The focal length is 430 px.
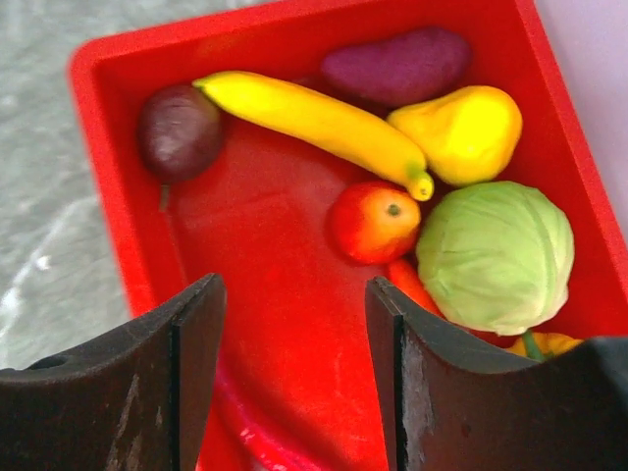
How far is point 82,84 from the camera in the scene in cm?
23.3

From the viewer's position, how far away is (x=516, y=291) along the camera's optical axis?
0.801 ft

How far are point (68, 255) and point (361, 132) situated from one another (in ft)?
0.726

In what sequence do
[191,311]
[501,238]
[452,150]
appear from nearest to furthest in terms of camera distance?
[191,311] → [501,238] → [452,150]

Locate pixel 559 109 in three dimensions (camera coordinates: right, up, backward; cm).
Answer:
(15.6, 8.0, -26.9)

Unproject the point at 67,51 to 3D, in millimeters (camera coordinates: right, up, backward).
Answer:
(-184, 137, -311)

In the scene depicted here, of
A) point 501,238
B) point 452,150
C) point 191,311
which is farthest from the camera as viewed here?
point 452,150

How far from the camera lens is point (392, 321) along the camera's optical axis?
0.326 ft

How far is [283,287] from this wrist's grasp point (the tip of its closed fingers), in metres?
0.160

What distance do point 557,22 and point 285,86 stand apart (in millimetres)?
192

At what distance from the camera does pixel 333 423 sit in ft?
0.985

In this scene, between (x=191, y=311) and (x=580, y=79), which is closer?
(x=191, y=311)

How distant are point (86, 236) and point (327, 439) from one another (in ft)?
0.725

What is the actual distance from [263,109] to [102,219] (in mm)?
139

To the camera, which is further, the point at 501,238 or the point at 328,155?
the point at 328,155

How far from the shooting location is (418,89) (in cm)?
30.1

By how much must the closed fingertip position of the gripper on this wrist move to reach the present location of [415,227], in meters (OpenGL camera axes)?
(0.068, 0.023, -0.107)

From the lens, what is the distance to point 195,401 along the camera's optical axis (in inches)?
4.41

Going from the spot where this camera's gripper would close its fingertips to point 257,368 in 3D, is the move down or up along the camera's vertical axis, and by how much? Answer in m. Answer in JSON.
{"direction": "down", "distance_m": 0.075}

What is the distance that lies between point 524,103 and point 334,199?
14.5cm

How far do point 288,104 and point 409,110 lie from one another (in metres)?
0.087

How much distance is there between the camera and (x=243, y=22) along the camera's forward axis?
0.818ft

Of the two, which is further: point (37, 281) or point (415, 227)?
point (37, 281)

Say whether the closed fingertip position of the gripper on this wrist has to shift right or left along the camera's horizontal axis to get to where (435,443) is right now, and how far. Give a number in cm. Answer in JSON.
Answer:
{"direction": "right", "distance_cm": 2.7}

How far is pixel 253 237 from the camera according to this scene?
1.014ft

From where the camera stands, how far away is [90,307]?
0.962 feet

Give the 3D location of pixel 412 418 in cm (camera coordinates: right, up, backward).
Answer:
(1.9, -3.6, -8.3)
